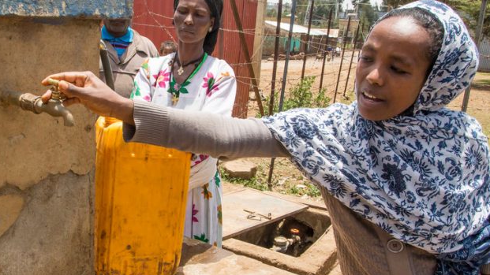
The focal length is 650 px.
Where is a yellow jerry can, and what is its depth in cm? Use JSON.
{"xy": [138, 208], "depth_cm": 181.1}
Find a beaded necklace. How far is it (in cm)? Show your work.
Pixel: (182, 87)
Edges: (170, 103), (204, 53)
Apparent size = √((204 − 170)² + (103 − 53)²) = 60 px
Physical size ≈ 21.2 cm
Depth = focal length × physical size ÷ apparent size = 650 × 21.2 ÷ 60 = 229.7 cm
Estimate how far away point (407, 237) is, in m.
1.521
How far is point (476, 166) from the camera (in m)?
1.575
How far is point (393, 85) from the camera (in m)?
1.439
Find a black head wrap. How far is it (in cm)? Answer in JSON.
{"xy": [210, 3], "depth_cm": 223.8}
